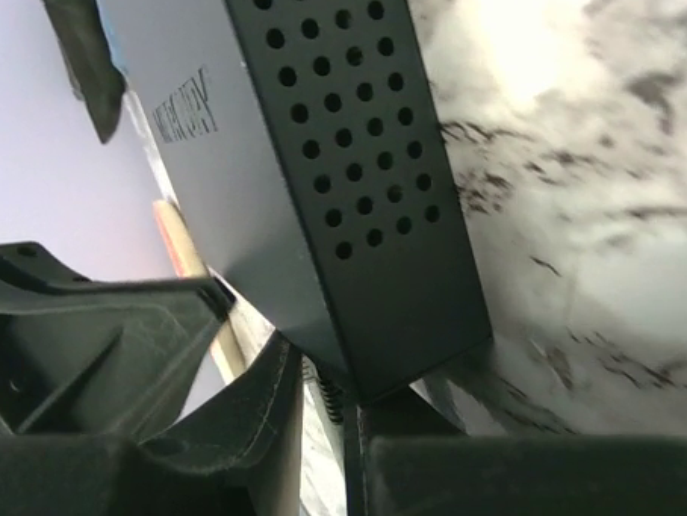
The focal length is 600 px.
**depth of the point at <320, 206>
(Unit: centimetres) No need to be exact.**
I'd say 8 centimeters.

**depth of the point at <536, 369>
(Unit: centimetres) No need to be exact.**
I'd say 9 centimeters.

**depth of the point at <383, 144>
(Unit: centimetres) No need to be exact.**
I'd say 8 centimeters.

